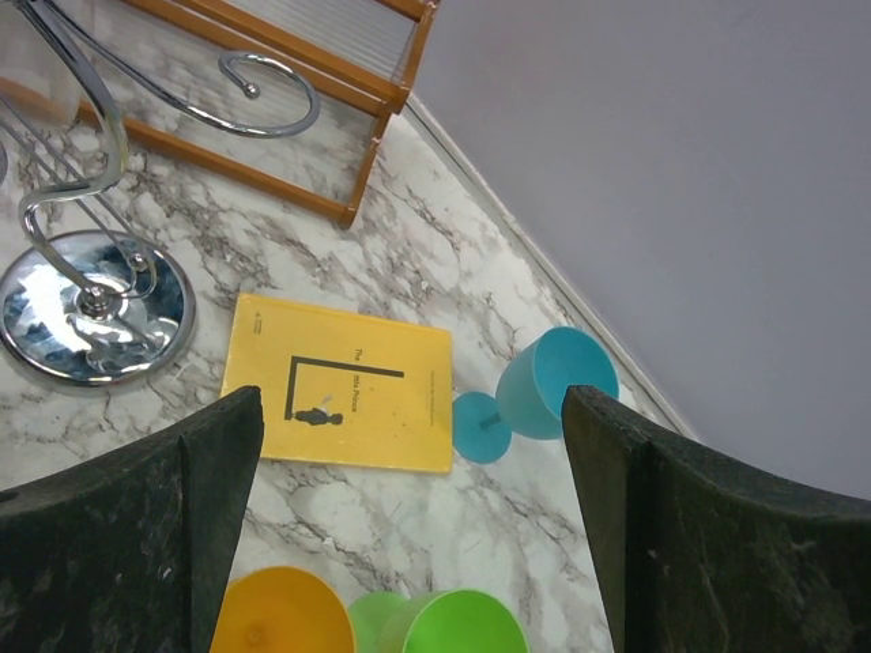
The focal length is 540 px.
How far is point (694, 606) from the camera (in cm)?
7.7
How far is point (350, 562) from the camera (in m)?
0.454
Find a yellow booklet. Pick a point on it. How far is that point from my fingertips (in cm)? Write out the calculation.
Where the fingertips would meet: pixel (413, 394), depth ≈ 14.9 cm
Yellow booklet: pixel (355, 387), depth ≈ 50.3 cm
Ahead = object depth - fingertip depth = 50.3 - 14.9 = 35.4 cm
Right of the fingertips ≈ -7.0 cm
Down from the fingertips ≈ 3.6 cm
Distance = √(ahead² + right² + down²) = √(35.4² + (-7.0)² + 3.6²) = 36.3 cm
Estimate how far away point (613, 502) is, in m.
0.110
